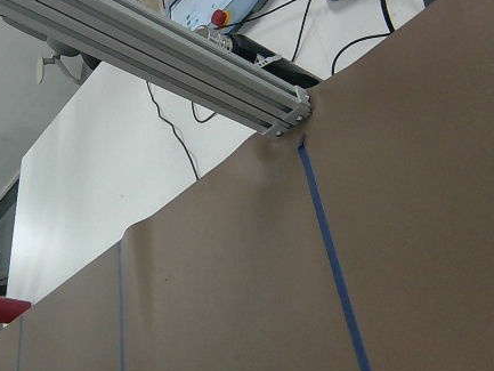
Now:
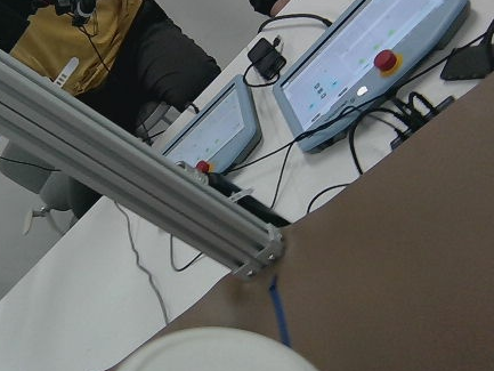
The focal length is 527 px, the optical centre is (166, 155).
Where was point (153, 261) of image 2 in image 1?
[174, 113]
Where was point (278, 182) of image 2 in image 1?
[300, 31]
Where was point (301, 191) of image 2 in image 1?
[325, 42]
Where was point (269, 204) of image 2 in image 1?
[291, 56]
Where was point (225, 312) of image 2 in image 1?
[254, 169]
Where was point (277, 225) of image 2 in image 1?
[304, 86]
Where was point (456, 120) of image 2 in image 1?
out of view
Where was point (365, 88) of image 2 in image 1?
out of view
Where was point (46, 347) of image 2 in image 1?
[81, 194]
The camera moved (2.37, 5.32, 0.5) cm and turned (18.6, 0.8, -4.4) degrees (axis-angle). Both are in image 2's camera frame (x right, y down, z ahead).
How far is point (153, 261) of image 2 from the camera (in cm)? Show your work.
Match in image 1: (174, 113)
Lens distortion: small
Without the rotation = (174, 113) rotated by (-18.6, -0.8, 4.4) degrees = (163, 287)
Shift in y = 287 - 261 = 26 px
Pixels from centre = 287 - 155 = 132 px
Depth = (focal length * move down - pixels from centre * move ahead) / shift = (527 * 5.32 - 132 * 0.5) / 26 = (2803.64 - 66) / 26 = 2737.64 / 26 = 105.3 cm
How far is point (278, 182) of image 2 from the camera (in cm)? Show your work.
Match in image 1: (300, 31)
Lens distortion: small
Without the rotation = (300, 31) rotated by (-18.6, -0.8, 4.4) degrees = (292, 214)
Shift in y = 214 - 182 = 32 px
Pixels from centre = 214 - 155 = 59 px
Depth = (focal length * move down - pixels from centre * move ahead) / shift = (527 * 5.32 - 59 * 0.5) / 32 = (2803.64 - 29.5) / 32 = 2774.14 / 32 = 86.7 cm
